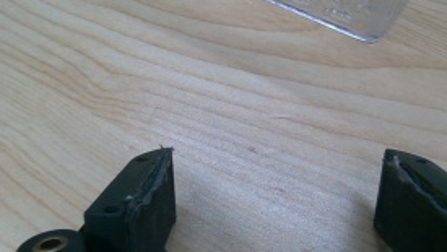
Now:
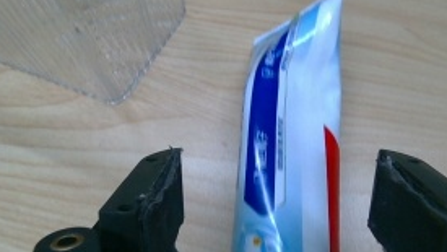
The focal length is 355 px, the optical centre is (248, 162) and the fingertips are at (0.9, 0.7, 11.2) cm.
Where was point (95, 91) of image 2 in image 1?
[339, 24]
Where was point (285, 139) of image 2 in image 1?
out of view
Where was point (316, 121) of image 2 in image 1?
out of view
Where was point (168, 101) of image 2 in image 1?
[439, 50]
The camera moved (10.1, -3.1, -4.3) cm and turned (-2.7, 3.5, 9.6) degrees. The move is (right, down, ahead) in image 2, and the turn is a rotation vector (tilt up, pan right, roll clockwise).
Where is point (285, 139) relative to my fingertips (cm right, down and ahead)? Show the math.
Same point in image 1: out of view, so can't triangulate
Estimated depth ≈ 13.4 cm
Right of the camera = (x - centre x) * depth / focal length = (285 - 248) * 13.4 / 355 = 1.4 cm
Down from the camera = (y - centre y) * depth / focal length = (139 - 162) * 13.4 / 355 = -0.9 cm
Offset = (right, down, depth) - fingertips = (1.4, -0.9, 13.4) - (0.9, 0.7, 11.2) = (0.5, -1.6, 2.2) cm
Would the fingertips close on that exact spot? no
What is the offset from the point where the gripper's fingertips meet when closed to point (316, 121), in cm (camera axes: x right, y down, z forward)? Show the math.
Same point in image 1: out of view, so can't triangulate
Estimated depth ≈ 14.6 cm
Right of the camera = (x - centre x) * depth / focal length = (316 - 248) * 14.6 / 355 = 2.8 cm
Down from the camera = (y - centre y) * depth / focal length = (121 - 162) * 14.6 / 355 = -1.7 cm
Offset = (right, down, depth) - fingertips = (2.8, -1.7, 14.6) - (0.9, 0.7, 11.2) = (1.9, -2.4, 3.4) cm
Would the fingertips close on that exact spot? no
